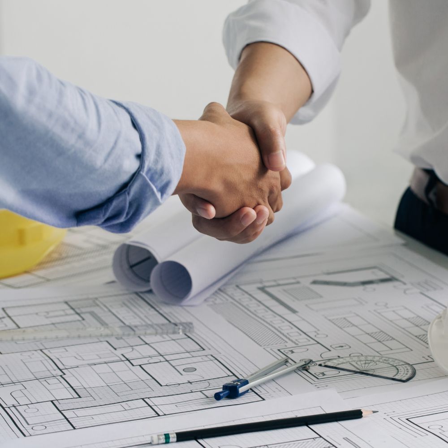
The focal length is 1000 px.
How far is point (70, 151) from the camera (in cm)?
77.7
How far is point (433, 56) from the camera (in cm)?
106.8
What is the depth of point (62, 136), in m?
0.770
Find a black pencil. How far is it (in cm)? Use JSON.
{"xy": [258, 427], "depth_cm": 76.6}
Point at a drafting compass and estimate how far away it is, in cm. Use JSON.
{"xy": [259, 377], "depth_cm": 82.9}
